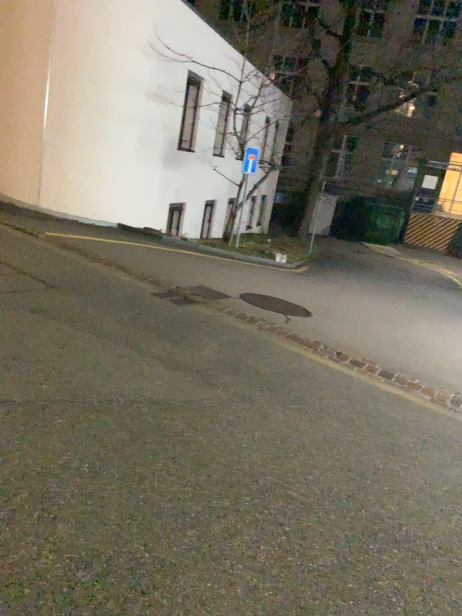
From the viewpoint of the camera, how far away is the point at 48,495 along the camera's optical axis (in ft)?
7.66

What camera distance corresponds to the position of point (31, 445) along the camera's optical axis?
2670 mm

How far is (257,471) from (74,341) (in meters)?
1.93

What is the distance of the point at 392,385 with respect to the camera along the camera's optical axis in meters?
4.78

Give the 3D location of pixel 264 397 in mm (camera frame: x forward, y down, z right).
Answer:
(3891, 730, 263)

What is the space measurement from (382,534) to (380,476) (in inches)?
22.1

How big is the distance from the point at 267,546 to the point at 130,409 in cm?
131

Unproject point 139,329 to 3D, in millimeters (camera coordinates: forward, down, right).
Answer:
(4672, 260, -829)

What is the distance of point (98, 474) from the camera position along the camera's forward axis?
256 centimetres

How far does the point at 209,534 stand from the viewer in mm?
2328

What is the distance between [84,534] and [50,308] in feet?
9.33

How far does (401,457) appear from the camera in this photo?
3434 millimetres

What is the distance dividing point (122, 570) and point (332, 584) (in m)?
0.90

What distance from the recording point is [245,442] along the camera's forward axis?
3.17 meters

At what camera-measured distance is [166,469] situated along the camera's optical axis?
2.73 meters

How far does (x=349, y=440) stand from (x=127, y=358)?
177cm

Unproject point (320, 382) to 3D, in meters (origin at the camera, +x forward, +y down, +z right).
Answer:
(4.47, 0.71, 0.79)

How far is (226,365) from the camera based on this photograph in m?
4.31
